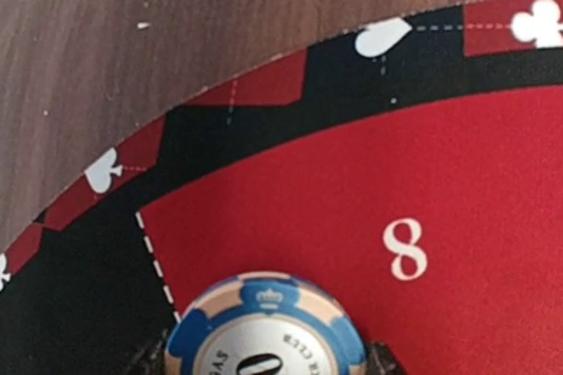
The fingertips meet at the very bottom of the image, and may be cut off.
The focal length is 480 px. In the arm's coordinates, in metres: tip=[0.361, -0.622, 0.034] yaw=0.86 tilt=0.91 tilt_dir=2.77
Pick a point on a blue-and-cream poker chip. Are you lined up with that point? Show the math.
Blue-and-cream poker chip: pixel (265, 354)
Where the gripper would land, going straight down: (266, 366)
Offset right in the image ≈ 0.005 m
Offset up in the image ≈ 0.004 m
Image right, in the arm's axes = (cos(yaw), sin(yaw)) = (cos(0.86), sin(0.86)) = (0.652, 0.758)
Image up, in the arm's axes = (-sin(yaw), cos(yaw)) = (-0.758, 0.652)
Move = offset right × image right + offset up × image up = 0.005 × (0.652, 0.758) + 0.004 × (-0.758, 0.652) = (0.000, 0.006) m
New position = tip + move = (0.361, -0.622) + (0.000, 0.006) = (0.361, -0.616) m
Length of the move = √(0.000² + 0.006²) = 0.006 m
Lined up (within 0.02 m)? 0.006 < 0.02, so yes
